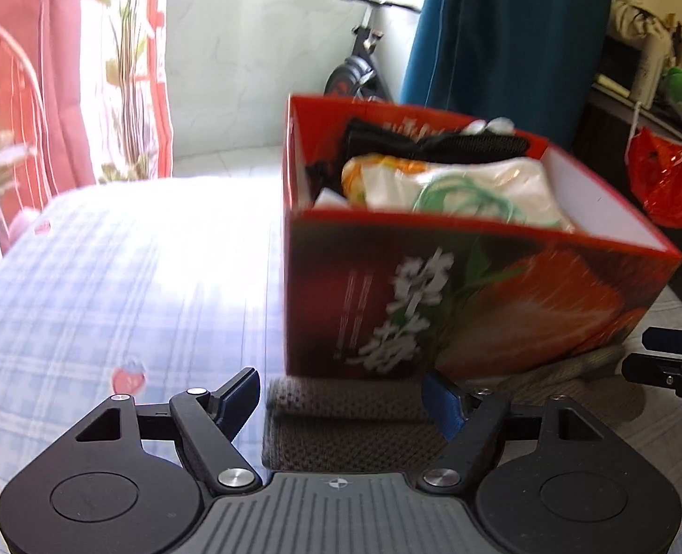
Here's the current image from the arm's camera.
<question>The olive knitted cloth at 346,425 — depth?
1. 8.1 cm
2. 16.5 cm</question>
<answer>2. 16.5 cm</answer>
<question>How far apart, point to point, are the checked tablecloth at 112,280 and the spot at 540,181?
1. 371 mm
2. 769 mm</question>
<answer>1. 371 mm</answer>
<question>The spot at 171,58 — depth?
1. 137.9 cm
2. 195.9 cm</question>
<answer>1. 137.9 cm</answer>
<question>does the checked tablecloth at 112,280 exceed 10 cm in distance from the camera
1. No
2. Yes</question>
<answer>2. Yes</answer>
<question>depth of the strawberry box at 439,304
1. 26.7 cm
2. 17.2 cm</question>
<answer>2. 17.2 cm</answer>
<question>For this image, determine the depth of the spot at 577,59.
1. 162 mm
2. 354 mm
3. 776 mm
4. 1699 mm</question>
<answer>2. 354 mm</answer>
